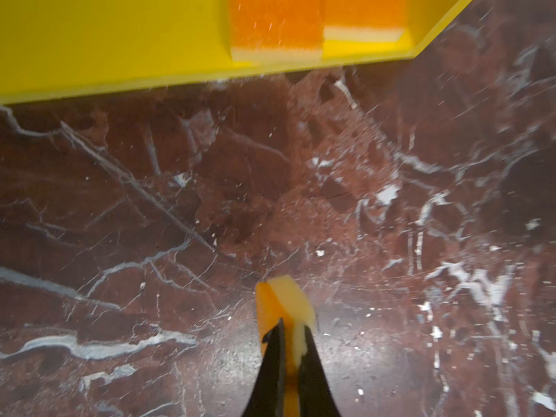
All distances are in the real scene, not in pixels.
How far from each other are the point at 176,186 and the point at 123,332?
0.351 ft

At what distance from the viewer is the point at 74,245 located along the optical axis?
7.06 inches

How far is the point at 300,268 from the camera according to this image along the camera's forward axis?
192 mm

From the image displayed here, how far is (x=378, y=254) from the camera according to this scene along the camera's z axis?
198 mm

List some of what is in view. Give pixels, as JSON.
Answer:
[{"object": "pale yellow sponge", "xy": [287, 301]}]

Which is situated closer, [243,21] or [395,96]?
[243,21]

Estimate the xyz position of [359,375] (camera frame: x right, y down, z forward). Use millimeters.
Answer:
(69, 132, 193)

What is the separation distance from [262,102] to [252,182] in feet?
0.21

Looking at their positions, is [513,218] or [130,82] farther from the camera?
[513,218]

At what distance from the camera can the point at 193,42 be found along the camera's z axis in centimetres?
18.2

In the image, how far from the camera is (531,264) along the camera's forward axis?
21.2cm

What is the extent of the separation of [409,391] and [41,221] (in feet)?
1.04

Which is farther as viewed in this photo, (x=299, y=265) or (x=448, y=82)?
(x=448, y=82)

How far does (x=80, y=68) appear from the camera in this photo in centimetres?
17.4

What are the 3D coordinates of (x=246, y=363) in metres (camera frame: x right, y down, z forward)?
(-0.024, 0.114, 0.186)

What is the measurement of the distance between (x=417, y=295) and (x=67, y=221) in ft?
0.93

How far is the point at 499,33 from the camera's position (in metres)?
0.22

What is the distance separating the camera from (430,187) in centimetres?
20.6
